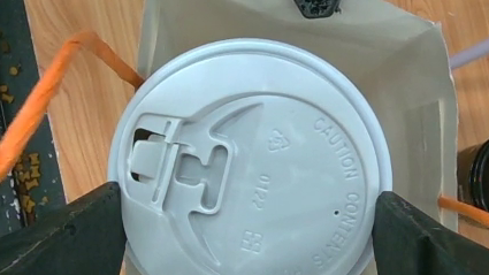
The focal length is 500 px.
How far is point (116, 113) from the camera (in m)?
0.418
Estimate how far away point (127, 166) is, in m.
0.141
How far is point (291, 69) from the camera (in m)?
0.143
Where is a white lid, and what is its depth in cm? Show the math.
Location: (251, 168)
Edge pixels: (123, 213), (386, 146)
Size in pixels = sqrt((386 - 123)^2 + (213 - 146)^2) = 271 px
Real size ≈ 7.9 cm
Depth = focal length * real size / size in pixels = 500 * 7.9 / 271 = 14.6 cm
